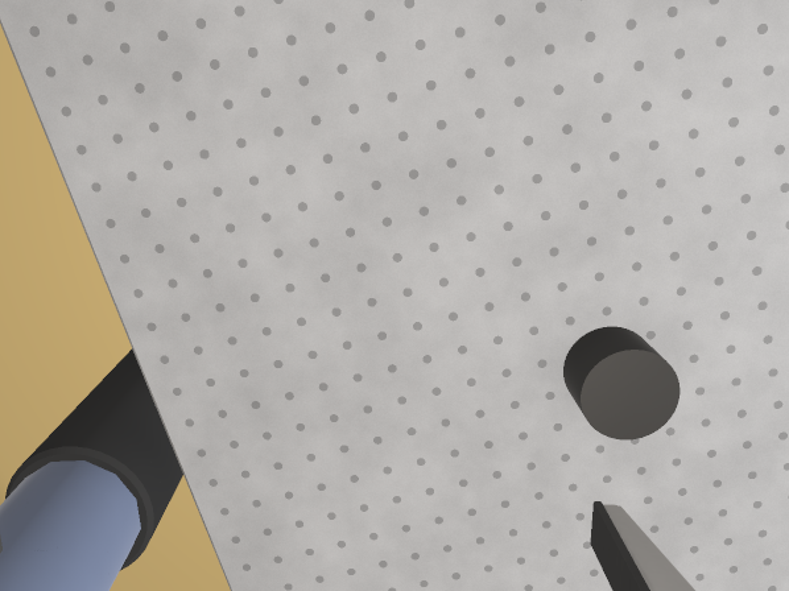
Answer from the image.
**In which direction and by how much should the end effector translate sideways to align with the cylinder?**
142 mm to the right

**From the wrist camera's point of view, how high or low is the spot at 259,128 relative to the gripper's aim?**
35 mm up

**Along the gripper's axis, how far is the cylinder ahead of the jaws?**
approximately 260 mm

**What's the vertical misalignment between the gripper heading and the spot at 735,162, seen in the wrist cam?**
17 mm up

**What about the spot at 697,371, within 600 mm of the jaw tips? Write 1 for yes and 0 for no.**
1

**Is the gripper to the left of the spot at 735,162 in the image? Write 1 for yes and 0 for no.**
1

